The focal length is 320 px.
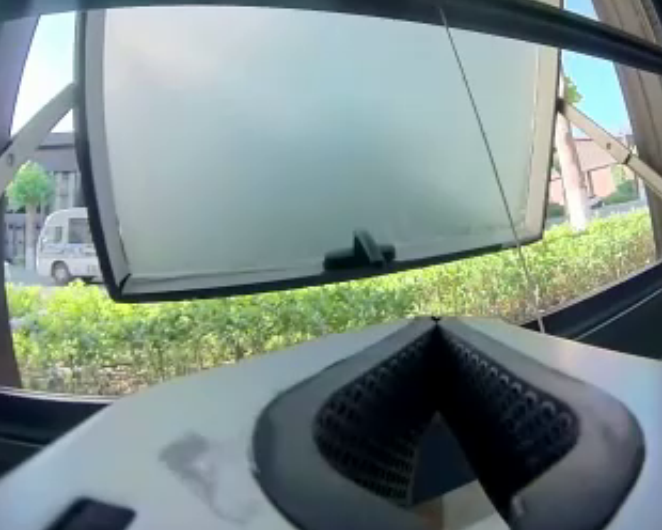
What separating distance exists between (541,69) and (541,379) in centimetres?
65.8

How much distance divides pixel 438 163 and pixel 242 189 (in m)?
0.334

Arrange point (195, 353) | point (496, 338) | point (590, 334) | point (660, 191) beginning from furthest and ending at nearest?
point (195, 353) → point (660, 191) → point (590, 334) → point (496, 338)

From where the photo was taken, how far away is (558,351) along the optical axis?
0.074 meters

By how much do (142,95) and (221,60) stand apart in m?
0.125

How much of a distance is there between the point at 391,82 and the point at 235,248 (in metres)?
0.368

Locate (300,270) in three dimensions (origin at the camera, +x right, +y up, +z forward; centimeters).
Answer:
(-5.0, -0.9, 55.2)

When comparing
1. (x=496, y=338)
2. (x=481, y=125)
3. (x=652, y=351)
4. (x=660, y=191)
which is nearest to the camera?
(x=496, y=338)

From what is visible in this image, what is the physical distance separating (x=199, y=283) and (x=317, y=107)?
32.7cm

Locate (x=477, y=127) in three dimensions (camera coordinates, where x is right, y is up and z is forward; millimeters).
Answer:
(263, 246, 508)

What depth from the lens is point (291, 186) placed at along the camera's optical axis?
50.9cm

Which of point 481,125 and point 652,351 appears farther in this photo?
point 481,125

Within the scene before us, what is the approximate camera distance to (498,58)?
0.449 meters

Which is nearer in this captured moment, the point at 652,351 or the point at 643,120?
the point at 652,351

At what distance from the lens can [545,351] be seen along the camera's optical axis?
77 millimetres

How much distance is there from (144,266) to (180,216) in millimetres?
105

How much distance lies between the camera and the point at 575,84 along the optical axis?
0.416 metres

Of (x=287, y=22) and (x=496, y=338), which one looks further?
(x=287, y=22)

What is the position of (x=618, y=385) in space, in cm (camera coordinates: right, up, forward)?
(5.7, -3.1, 5.3)

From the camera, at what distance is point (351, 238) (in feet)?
1.837

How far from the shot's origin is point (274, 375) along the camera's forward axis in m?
0.084

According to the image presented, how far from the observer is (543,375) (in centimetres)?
6.7

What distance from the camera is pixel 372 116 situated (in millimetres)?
476
